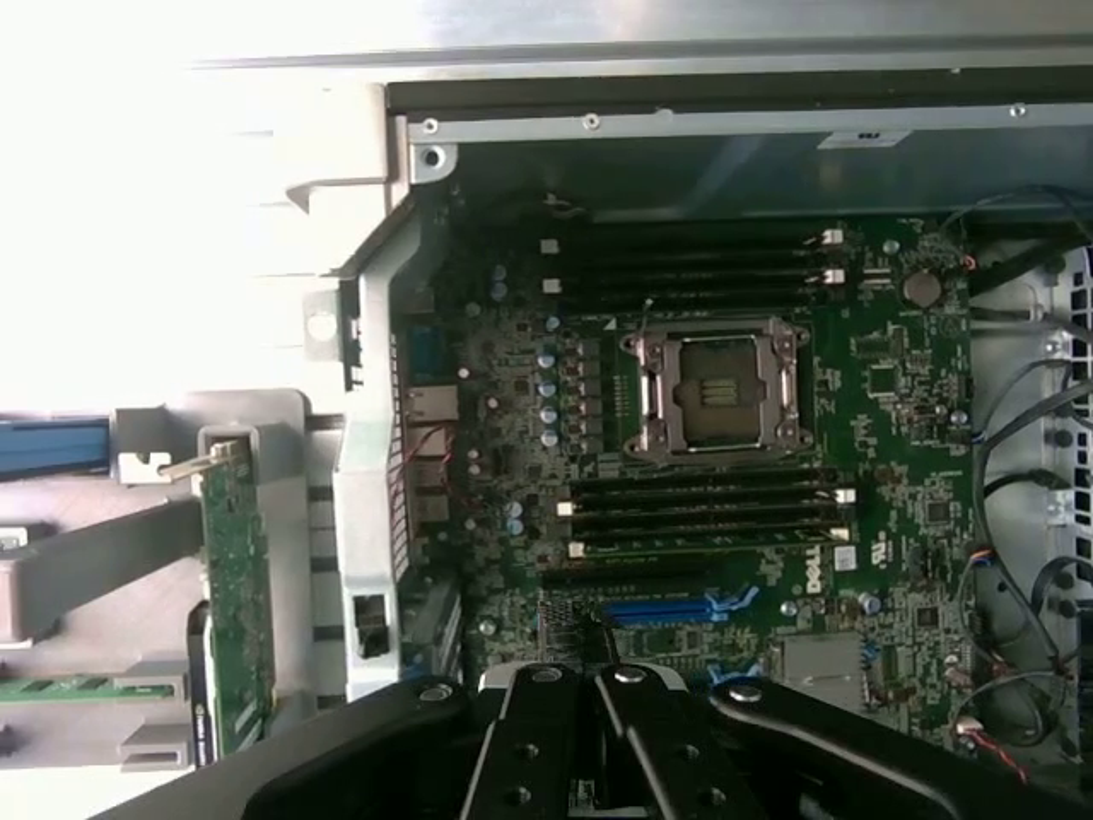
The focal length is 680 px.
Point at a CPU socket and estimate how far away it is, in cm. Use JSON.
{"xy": [719, 380], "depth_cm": 36.0}
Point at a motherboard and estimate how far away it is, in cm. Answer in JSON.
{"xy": [689, 436], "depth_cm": 35.9}
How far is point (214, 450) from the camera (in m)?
0.312
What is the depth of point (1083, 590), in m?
0.369
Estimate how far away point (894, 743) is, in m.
0.087
